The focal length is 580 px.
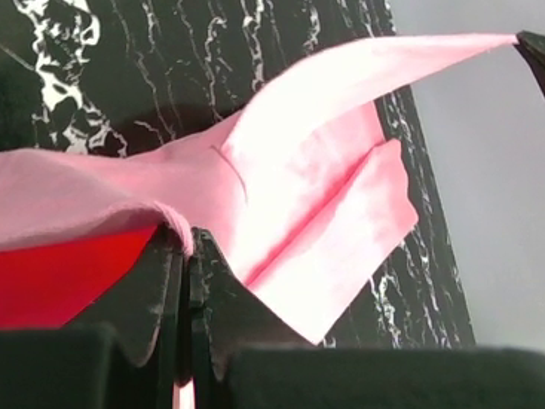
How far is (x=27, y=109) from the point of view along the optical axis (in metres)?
0.292

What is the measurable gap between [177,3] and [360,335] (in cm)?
35.3

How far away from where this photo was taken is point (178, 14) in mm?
413

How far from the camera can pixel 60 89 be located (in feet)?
1.024

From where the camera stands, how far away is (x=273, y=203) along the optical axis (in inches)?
18.69

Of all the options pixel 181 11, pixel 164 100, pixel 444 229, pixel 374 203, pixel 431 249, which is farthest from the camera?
pixel 444 229

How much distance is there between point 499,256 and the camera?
2.874 ft

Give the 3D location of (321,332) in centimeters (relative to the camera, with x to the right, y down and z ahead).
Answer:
(4.0, 10.7, 50.4)

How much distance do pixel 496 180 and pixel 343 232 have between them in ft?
1.259

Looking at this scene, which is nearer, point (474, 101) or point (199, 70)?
point (199, 70)

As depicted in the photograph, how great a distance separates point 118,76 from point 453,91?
60.8 centimetres

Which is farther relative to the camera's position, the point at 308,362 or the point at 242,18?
the point at 242,18

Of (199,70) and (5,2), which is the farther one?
(199,70)

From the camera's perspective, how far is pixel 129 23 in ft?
1.209

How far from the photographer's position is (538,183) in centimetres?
82.8

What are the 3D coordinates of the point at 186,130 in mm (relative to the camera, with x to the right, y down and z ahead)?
(-61, -52, 401)

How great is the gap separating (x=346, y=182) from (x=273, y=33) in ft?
0.534

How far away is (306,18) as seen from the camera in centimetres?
58.8

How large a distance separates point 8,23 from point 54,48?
30 mm

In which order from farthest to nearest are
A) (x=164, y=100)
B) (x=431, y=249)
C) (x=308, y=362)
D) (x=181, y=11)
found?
1. (x=431, y=249)
2. (x=181, y=11)
3. (x=164, y=100)
4. (x=308, y=362)

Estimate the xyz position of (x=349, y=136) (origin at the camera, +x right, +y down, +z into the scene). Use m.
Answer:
(0.079, -0.072, 0.617)

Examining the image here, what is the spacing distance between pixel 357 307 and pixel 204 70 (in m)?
0.285

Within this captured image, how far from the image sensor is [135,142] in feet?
1.169
